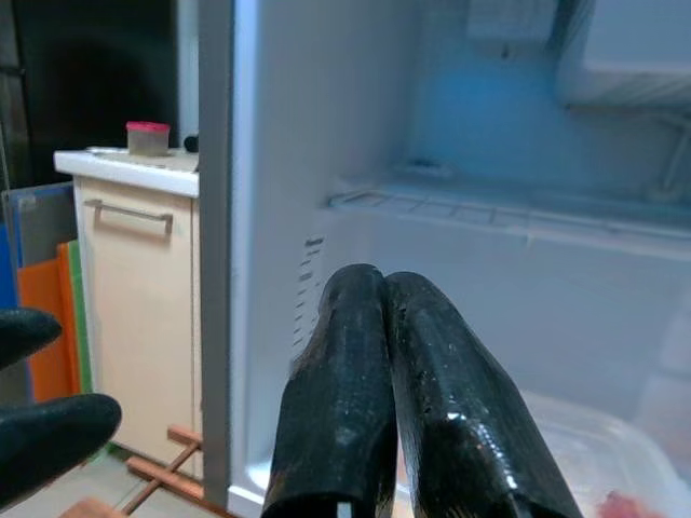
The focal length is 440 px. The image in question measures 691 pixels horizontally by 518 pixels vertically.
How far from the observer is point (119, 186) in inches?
33.61

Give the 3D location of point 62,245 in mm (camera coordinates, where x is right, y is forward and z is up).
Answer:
(-628, 968, 14)

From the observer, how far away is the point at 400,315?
0.248 ft

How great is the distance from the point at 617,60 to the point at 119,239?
88.4cm

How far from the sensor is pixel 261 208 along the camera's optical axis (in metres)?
0.27

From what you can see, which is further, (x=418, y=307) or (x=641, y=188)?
(x=641, y=188)

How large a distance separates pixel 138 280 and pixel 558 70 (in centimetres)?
81.8

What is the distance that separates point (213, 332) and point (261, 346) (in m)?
0.04

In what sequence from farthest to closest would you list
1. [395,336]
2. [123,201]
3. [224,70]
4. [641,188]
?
1. [123,201]
2. [641,188]
3. [224,70]
4. [395,336]

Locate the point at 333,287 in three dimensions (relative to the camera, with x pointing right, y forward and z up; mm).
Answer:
(-2, 86, -7)

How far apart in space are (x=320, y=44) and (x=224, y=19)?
84 mm

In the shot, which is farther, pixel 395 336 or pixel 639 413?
pixel 639 413

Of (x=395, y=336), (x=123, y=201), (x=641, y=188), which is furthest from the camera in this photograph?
(x=123, y=201)

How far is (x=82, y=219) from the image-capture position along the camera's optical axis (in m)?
0.90

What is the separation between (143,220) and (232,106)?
2.291ft

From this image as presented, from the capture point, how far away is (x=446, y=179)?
1.498 feet

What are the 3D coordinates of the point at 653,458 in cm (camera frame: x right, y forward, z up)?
(19.4, 27.0, -12.9)

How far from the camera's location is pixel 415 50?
19.47 inches

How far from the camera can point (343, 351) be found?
0.06m

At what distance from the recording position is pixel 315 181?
1.076 feet

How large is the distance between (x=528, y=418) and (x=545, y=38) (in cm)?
44.8

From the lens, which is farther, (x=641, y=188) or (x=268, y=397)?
(x=641, y=188)

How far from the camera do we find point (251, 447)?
0.31 m
